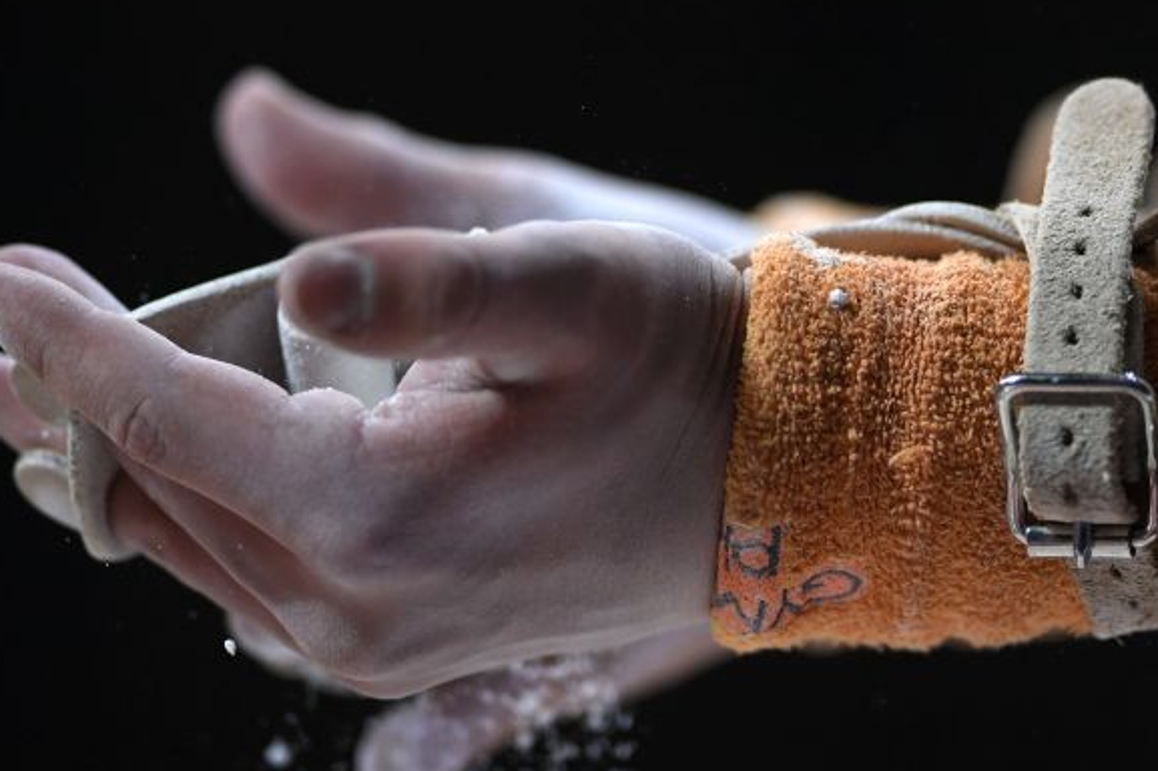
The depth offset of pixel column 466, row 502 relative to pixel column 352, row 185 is -18 centimetres.
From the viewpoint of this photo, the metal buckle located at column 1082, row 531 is 37 centimetres away.
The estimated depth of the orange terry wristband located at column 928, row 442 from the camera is 38 centimetres.
